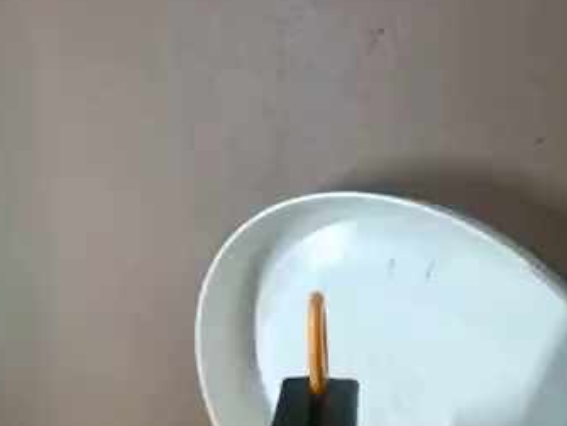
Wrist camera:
Operator: Tell me the distance from the camera to pixel (330, 205).
Robot: 22.1 cm
Operator: Say which is nearer to the lens: pixel (344, 17) or pixel (357, 357).
Robot: Pixel (344, 17)
Operator: Let me know whether pixel (319, 81) is farther from the camera than 41 cm.
Robot: No
